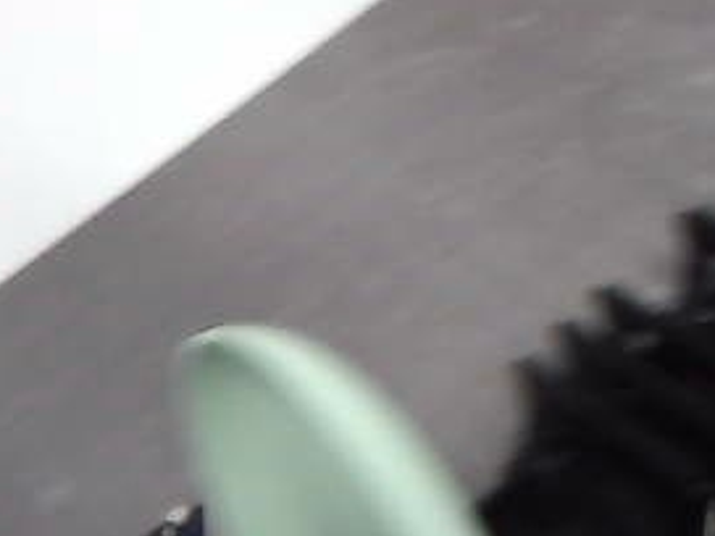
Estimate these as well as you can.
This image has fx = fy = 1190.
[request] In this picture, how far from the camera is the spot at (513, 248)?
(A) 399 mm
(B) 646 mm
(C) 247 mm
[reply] (B)
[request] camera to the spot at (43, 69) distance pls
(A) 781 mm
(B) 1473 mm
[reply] (A)
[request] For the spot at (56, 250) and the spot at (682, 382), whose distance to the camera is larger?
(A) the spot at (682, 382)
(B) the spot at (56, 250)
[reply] (B)
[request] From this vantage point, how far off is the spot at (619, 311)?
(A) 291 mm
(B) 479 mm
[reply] (B)
